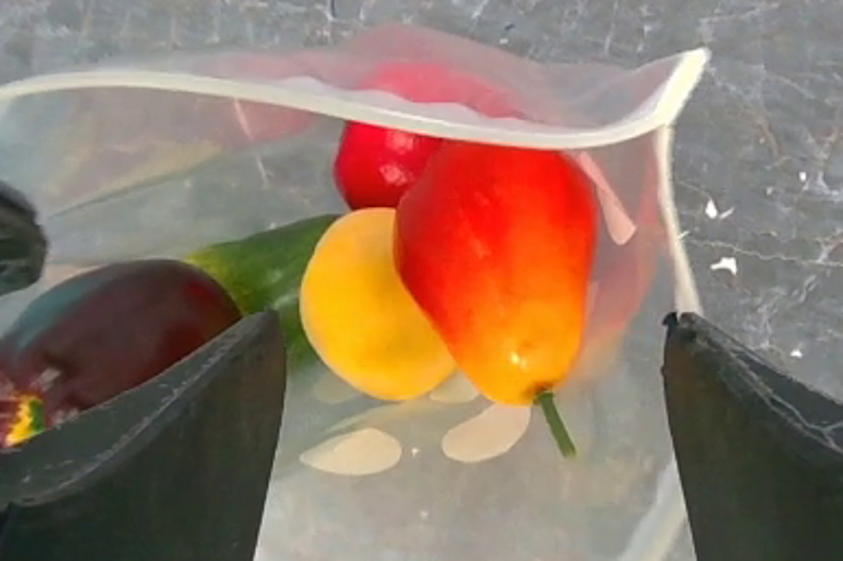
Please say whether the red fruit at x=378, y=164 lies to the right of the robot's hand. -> Nope
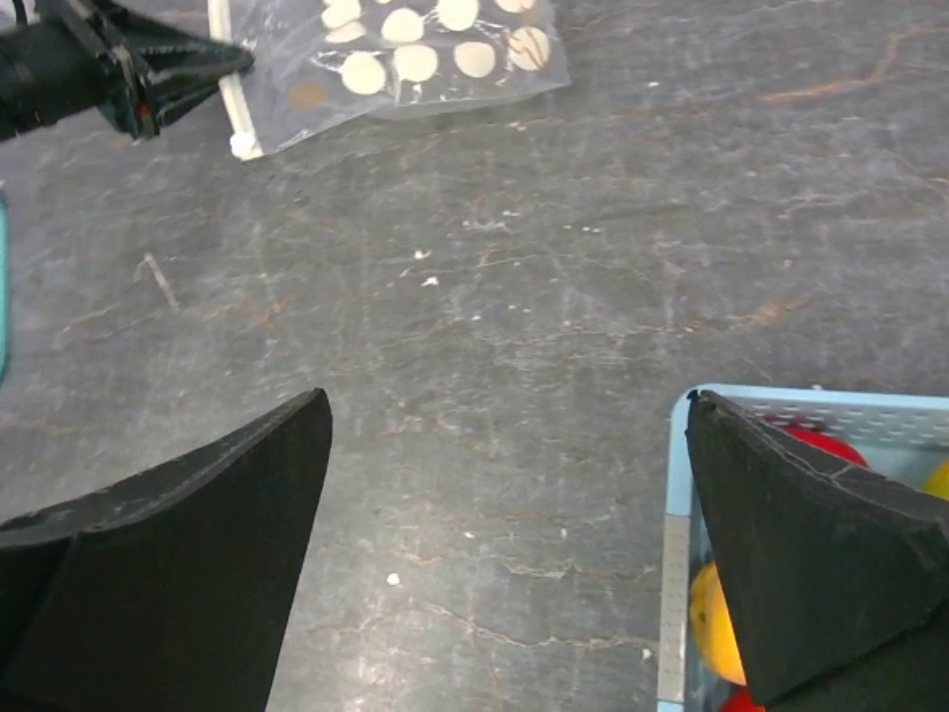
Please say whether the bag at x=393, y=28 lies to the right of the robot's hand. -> Nope
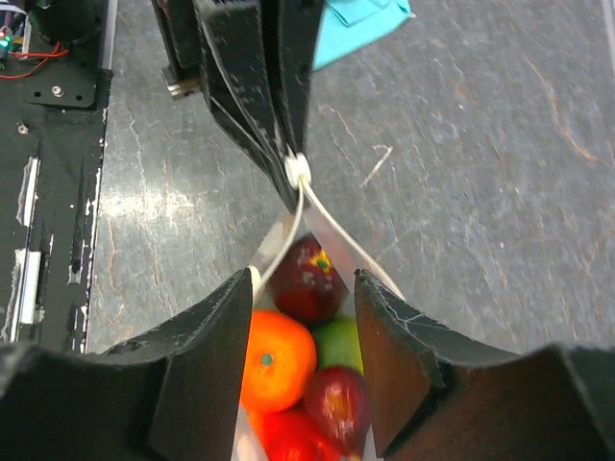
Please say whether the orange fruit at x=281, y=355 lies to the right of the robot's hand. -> Nope
